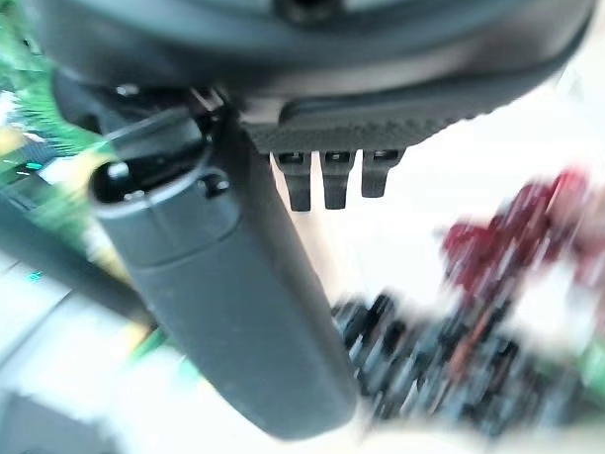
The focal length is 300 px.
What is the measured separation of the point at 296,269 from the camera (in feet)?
0.234

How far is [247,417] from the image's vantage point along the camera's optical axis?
3.28 inches

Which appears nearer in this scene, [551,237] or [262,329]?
[262,329]

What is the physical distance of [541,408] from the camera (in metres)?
0.157

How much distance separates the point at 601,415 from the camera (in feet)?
0.478

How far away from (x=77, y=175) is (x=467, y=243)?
24.4cm

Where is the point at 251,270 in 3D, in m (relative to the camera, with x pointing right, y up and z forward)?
(-0.011, -0.009, 0.061)

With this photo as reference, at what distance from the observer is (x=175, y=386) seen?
186mm

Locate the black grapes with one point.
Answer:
(428, 357)

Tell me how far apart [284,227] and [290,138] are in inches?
0.78

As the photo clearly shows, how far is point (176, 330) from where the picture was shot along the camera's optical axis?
6.5 centimetres

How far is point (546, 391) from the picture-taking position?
158 millimetres

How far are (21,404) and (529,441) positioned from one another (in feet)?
0.852

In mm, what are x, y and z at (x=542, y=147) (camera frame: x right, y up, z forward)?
(157, 52, 200)

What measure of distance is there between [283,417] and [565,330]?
0.555 ft

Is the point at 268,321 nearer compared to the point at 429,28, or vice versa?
the point at 429,28

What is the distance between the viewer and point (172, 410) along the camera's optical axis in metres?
0.178

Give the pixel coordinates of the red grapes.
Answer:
[517, 224]

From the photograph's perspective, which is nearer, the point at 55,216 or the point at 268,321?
the point at 268,321
